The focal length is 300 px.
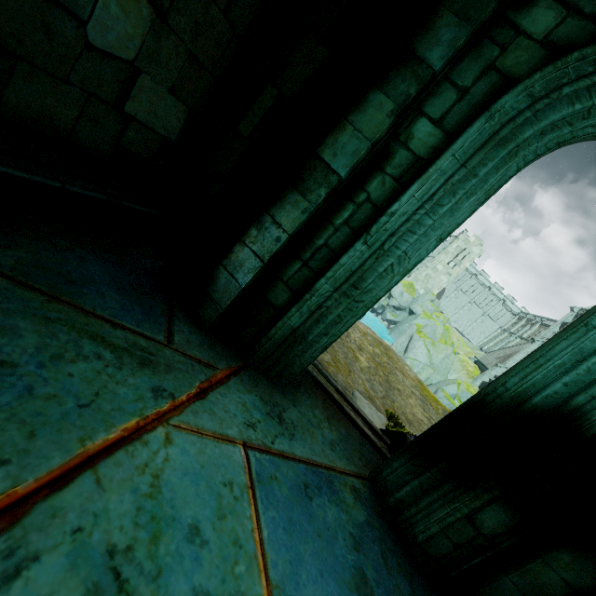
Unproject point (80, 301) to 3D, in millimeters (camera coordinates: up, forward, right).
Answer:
(-24, 2174, -1586)

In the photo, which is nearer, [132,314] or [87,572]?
[87,572]

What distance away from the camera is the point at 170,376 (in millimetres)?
2260

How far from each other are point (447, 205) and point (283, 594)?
301 cm

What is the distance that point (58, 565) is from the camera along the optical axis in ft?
3.80

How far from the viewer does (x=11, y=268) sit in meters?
1.97

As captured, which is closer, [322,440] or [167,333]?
[167,333]

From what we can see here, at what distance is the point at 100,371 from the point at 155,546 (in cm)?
103

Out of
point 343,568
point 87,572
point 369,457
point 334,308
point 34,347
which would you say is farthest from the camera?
point 369,457

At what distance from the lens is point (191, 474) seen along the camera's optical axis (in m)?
1.81

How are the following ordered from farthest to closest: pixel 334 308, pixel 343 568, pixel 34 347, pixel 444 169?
pixel 334 308 > pixel 444 169 > pixel 343 568 > pixel 34 347

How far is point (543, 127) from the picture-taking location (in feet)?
7.93

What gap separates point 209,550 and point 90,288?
1.98 meters

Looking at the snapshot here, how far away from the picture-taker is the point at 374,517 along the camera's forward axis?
2777mm

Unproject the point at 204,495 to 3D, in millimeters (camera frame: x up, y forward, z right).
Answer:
(-1177, 1772, -557)

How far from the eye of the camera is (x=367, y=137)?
2514mm

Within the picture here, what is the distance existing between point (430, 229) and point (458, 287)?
6918cm

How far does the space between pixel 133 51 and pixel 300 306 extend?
2779 millimetres

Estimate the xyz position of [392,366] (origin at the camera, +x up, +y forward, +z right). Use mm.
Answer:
(-2905, 12648, 4012)

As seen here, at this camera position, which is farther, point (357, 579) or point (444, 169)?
point (444, 169)

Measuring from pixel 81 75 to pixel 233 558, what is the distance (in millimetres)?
3747

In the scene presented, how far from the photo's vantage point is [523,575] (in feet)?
7.95

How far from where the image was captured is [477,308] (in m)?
63.0
